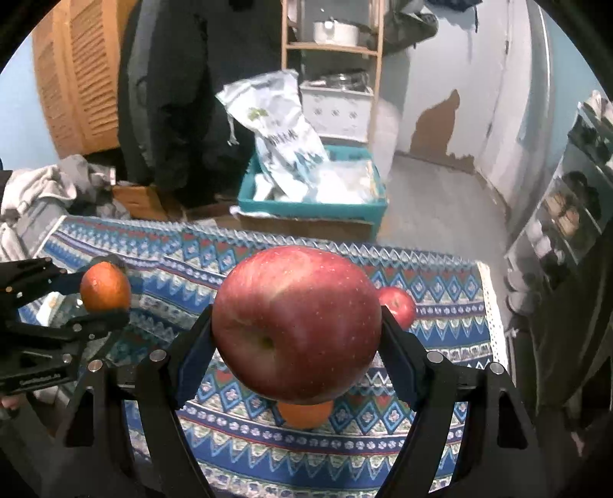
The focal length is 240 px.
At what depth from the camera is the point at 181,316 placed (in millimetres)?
317

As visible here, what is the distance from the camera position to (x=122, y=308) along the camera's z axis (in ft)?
0.458

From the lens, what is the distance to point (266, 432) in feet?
0.726

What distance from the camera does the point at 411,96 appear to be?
113.0 centimetres

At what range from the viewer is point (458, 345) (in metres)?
0.277

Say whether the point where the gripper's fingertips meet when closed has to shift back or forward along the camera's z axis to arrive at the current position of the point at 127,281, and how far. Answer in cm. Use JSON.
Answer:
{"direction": "forward", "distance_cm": 2.3}

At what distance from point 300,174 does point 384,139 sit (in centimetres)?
65.7

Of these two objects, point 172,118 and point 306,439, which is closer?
point 306,439

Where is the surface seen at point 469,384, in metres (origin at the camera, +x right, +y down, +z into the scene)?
(0.061, 0.048, 0.056)

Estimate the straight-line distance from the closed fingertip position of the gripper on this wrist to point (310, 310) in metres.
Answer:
0.061

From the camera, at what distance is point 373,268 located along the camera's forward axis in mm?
373

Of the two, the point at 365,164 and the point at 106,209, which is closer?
the point at 365,164

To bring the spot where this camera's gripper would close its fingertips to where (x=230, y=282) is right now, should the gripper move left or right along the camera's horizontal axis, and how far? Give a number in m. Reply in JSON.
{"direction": "left", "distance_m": 0.027}

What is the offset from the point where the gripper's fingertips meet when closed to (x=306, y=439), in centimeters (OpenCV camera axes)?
(1.1, 19.3, 8.5)

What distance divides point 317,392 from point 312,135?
0.660 meters

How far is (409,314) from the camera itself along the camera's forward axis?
0.912 ft

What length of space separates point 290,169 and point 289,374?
553mm

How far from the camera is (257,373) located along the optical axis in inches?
3.16

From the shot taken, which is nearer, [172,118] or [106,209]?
[172,118]

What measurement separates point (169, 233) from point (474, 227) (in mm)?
1329

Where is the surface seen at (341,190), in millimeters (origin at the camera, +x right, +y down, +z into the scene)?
(107, -138, 552)

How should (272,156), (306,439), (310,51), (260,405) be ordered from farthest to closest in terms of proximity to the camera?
(310,51) > (272,156) > (260,405) > (306,439)

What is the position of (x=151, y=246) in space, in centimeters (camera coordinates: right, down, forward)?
(-29.3, -0.3, 41.6)

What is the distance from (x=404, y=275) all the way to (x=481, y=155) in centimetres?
164.4

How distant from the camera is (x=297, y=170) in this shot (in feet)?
1.839

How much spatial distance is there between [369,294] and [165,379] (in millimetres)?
79

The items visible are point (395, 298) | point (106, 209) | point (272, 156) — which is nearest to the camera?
point (395, 298)
